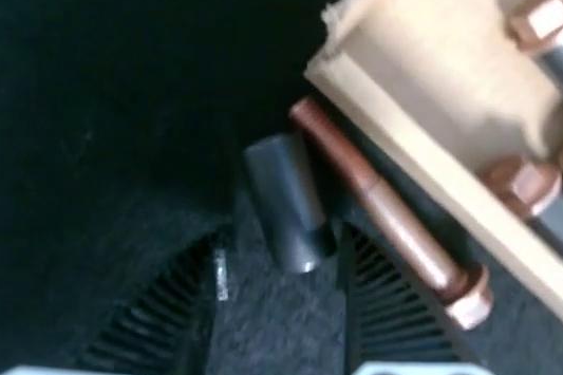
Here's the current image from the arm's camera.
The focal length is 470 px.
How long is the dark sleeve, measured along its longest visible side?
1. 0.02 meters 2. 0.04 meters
2
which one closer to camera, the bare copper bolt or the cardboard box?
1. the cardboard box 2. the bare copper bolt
1
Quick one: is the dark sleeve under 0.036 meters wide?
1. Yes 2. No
1
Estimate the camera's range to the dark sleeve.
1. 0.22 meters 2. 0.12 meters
2
